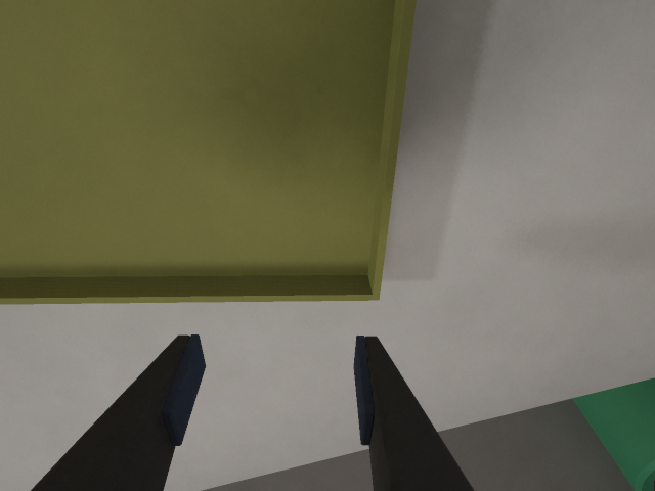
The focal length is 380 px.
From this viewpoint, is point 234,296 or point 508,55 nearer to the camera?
point 508,55

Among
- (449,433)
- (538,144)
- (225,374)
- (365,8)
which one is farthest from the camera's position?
(449,433)

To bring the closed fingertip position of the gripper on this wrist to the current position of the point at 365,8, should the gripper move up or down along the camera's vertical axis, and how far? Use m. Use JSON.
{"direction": "up", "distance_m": 0.107}

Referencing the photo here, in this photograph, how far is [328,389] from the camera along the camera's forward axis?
0.755 feet

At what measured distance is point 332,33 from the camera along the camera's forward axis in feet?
0.424

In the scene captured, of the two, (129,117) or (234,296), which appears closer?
(129,117)

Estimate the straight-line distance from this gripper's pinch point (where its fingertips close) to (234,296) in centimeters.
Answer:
6.6

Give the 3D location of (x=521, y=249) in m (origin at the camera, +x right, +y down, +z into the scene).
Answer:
(0.093, 0.002, 0.183)

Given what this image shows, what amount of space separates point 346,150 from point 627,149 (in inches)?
4.63

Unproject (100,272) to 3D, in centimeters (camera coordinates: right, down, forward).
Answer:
(-10.4, 1.2, 17.5)

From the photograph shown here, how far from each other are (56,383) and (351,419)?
0.175 m

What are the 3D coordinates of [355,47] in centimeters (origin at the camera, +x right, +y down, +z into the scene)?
(1.0, -6.8, 13.2)

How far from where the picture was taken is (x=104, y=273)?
176 mm

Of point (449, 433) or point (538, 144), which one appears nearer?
point (538, 144)

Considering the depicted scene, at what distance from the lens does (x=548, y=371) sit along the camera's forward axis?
0.231 metres

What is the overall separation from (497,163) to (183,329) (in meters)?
0.171

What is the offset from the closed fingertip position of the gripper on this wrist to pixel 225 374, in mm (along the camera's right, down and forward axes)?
(-45, 45, 112)

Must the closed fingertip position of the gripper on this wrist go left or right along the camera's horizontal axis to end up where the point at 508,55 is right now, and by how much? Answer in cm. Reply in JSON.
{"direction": "right", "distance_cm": 7.9}

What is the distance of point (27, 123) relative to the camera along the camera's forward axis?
140mm

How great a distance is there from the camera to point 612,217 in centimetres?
17.6

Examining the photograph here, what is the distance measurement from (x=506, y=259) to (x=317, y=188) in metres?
0.099

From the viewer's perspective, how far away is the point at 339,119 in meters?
0.144

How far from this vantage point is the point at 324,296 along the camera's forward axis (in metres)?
0.170

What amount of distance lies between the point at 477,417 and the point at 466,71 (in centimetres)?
21.5

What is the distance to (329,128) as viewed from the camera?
0.479 feet

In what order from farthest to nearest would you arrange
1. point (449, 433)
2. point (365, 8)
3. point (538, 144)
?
point (449, 433)
point (538, 144)
point (365, 8)

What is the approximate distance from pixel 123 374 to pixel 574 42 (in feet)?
0.859
